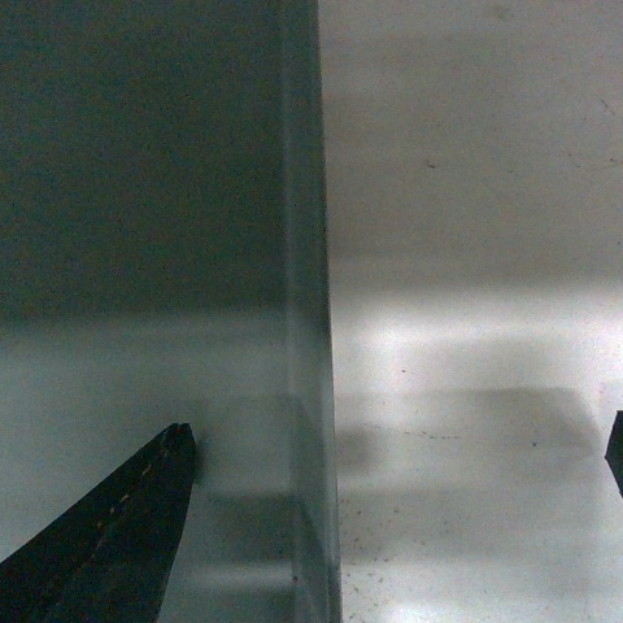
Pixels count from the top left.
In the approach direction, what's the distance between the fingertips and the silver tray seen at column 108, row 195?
3.6 centimetres
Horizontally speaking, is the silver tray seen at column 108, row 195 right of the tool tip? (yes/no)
no
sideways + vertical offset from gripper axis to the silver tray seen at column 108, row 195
left 6.4 centimetres, up 3.7 centimetres
